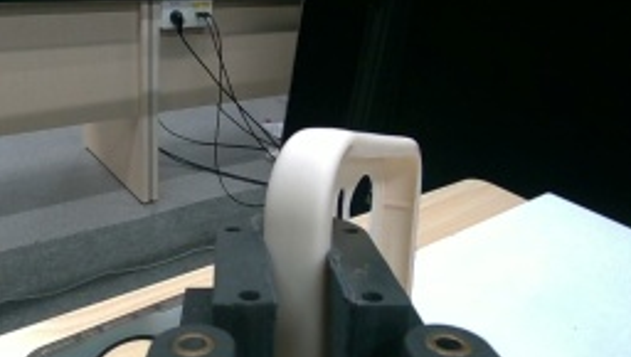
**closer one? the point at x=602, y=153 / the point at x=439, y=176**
point at x=602, y=153

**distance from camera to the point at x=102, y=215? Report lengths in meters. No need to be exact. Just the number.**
1.7

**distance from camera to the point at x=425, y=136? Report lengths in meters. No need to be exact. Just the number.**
1.5

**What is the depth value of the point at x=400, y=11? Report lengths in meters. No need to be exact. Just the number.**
1.5

